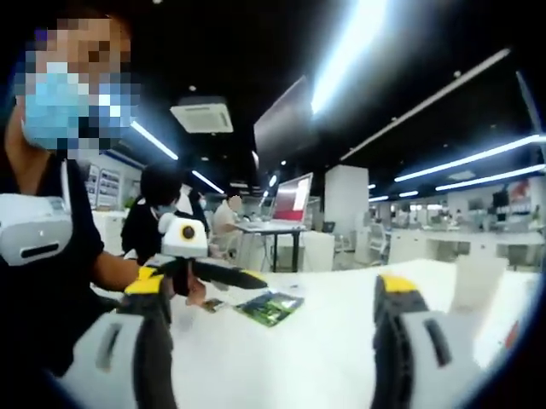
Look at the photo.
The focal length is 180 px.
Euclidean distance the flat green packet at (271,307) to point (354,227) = 456cm.
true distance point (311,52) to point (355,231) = 394cm.
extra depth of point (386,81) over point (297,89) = 87cm.
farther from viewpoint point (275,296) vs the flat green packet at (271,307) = Point (275,296).
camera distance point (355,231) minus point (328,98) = 178cm.
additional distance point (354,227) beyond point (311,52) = 292cm.
